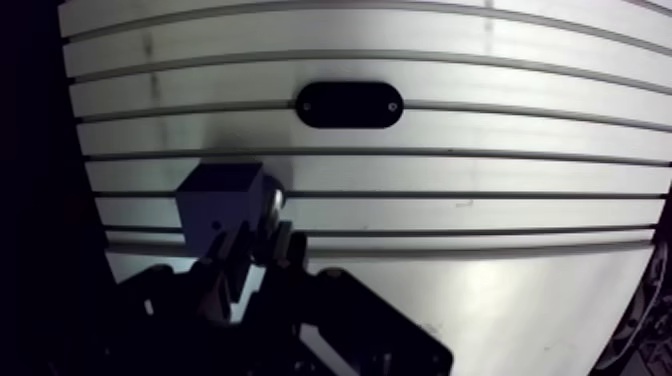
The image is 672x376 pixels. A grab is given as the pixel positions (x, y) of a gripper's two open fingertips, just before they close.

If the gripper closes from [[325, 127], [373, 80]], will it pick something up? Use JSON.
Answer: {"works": false, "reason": "too_narrow"}

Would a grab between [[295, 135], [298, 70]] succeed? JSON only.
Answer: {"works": false, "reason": "slips"}

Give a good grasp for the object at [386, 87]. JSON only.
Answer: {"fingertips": [[349, 76], [351, 130]]}

